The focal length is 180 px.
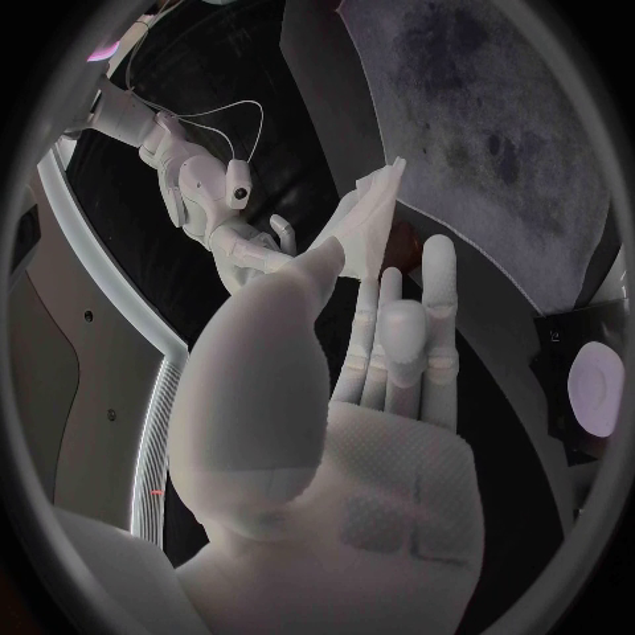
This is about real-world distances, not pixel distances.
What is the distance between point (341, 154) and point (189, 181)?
413mm

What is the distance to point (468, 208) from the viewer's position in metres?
0.153

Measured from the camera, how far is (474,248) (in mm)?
172

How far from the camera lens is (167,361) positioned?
1.124 metres

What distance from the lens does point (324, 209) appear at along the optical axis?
3.432 ft

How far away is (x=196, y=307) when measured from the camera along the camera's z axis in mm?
1203

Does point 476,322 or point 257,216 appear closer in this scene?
point 476,322

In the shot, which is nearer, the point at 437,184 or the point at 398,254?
the point at 437,184

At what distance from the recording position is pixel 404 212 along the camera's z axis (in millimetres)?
298

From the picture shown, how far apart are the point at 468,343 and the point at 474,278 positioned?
4.37 inches

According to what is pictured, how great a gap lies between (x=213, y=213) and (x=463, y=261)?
0.340 meters

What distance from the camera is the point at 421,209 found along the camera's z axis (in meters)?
0.245

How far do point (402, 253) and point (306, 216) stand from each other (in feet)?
2.965

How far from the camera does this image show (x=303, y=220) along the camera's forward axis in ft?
3.513

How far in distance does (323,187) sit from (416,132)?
906 mm

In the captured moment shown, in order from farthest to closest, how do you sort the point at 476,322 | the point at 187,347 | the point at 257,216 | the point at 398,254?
the point at 187,347
the point at 257,216
the point at 398,254
the point at 476,322

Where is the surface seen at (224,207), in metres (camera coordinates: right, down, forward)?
(-0.123, -0.115, 0.195)

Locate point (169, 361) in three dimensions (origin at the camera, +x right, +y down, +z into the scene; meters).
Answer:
(-1.225, 0.282, 1.148)

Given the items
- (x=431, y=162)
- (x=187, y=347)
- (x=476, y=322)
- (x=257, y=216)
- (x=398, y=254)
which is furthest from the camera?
(x=187, y=347)

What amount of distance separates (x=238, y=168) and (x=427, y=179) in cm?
25.6

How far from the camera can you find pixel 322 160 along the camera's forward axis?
2.831ft

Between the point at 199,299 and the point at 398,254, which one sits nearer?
the point at 398,254

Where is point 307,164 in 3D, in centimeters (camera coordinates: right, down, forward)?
(-7.0, -69.9, 87.5)
